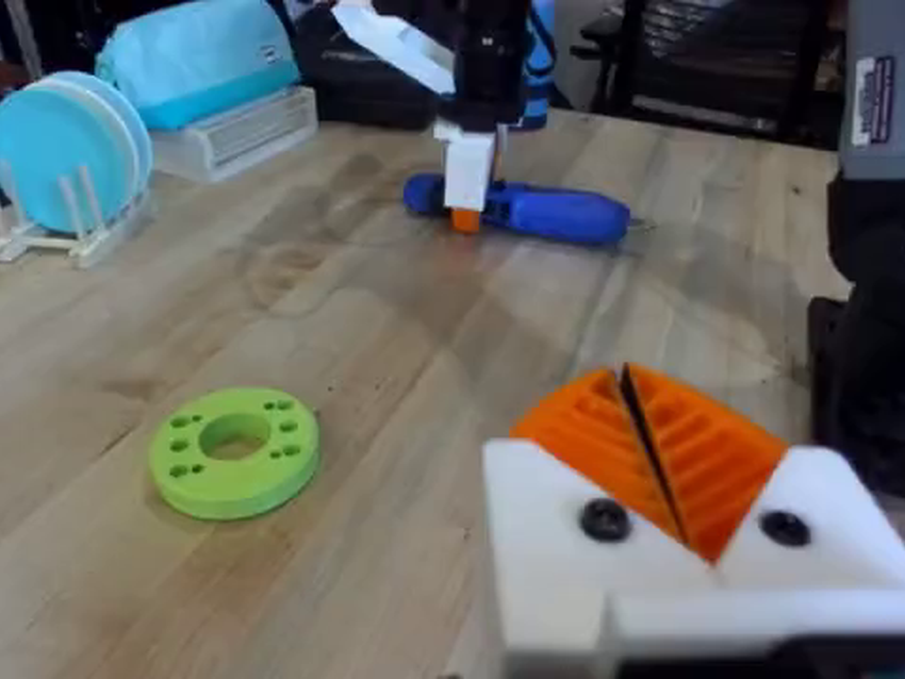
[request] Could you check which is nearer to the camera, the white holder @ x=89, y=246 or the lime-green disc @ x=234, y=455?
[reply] lime-green disc
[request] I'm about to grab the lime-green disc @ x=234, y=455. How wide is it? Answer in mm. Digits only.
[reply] 89
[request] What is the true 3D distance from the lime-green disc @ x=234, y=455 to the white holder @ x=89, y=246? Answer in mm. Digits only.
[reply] 281
